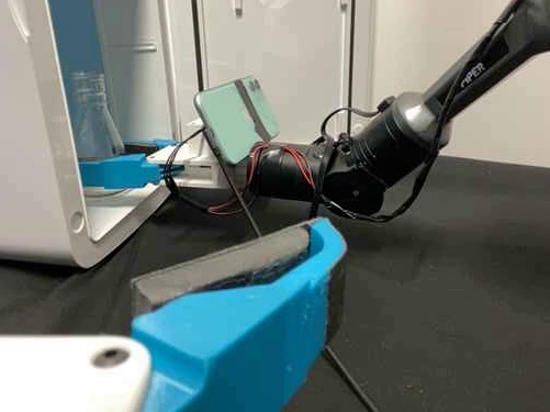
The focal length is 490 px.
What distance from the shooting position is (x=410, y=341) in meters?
0.370

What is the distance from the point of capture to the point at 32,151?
396 millimetres

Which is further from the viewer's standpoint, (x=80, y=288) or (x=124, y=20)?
(x=124, y=20)

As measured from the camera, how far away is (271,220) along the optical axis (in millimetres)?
555

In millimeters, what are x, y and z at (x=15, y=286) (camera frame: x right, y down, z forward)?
(-232, 71, 441)

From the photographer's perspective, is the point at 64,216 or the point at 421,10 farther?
the point at 421,10

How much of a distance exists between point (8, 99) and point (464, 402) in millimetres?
392

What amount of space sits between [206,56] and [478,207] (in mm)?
372

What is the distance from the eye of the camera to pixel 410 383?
0.332m

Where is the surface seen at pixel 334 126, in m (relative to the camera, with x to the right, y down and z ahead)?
(0.083, -0.111, 0.682)

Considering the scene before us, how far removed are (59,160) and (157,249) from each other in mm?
138

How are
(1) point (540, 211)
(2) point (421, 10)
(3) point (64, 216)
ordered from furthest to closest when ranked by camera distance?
(2) point (421, 10) > (1) point (540, 211) > (3) point (64, 216)

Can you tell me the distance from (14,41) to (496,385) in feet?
1.360

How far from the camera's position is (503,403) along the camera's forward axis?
317 mm

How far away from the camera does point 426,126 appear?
0.412 metres

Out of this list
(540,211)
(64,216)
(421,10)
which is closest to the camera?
(64,216)

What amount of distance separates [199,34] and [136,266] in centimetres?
30.1

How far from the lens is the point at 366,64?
0.669 m

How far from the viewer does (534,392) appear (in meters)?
0.325

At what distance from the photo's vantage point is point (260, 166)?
0.462 metres

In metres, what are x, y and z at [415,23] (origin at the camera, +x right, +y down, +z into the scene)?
(0.201, -0.262, 0.706)

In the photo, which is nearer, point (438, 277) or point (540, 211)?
point (438, 277)

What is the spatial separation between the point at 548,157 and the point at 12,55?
656 mm
